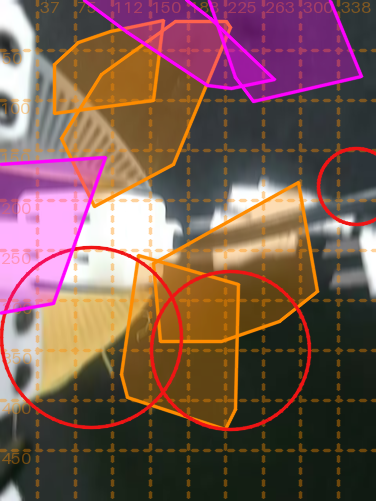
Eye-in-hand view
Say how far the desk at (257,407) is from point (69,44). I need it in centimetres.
24 cm.

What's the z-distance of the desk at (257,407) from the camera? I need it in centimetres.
17 cm.

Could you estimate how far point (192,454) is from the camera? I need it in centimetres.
20 cm.

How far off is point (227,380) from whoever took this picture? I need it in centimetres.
18 cm.

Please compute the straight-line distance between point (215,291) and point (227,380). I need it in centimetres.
5 cm.

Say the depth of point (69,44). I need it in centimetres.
23 cm.

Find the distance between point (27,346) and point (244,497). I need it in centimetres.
16 cm.

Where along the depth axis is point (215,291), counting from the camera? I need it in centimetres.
18 cm.

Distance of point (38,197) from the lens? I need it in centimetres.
13 cm.

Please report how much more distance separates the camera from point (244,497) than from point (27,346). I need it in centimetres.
11 cm.

